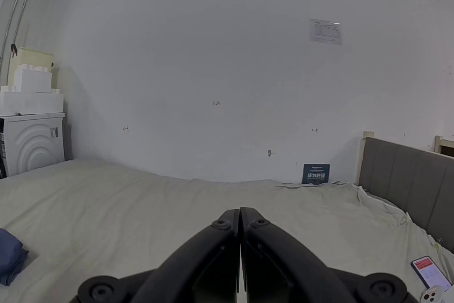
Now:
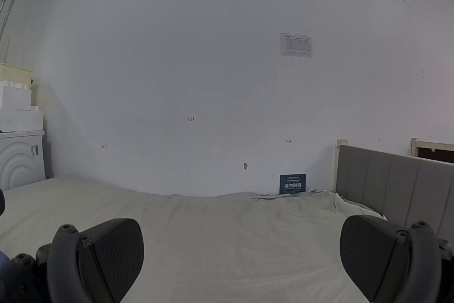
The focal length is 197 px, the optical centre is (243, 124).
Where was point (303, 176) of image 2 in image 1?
[327, 167]
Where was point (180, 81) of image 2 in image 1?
[206, 64]
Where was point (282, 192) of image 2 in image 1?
[305, 181]
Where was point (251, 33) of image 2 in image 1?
[280, 18]
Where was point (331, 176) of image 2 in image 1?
[355, 168]
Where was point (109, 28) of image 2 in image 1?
[132, 11]
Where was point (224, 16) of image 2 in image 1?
[252, 0]
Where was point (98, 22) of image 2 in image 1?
[121, 5]
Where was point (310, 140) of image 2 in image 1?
[336, 130]
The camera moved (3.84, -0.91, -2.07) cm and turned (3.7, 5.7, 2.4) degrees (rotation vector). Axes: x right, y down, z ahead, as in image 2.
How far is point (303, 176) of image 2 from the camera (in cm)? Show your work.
Match in image 1: (327, 167)
Lens distortion: too large to triangulate
Depth ≈ 121.2 cm
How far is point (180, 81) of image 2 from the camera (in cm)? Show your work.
Match in image 1: (206, 64)
Lens distortion: small
With the camera's turn undone = (206, 64) rotated by (-3.7, -5.7, -2.4) degrees = (184, 78)
Parallax in x = 184 − 180 = 4 px, too small to triangulate
Depth ≈ 117.4 cm
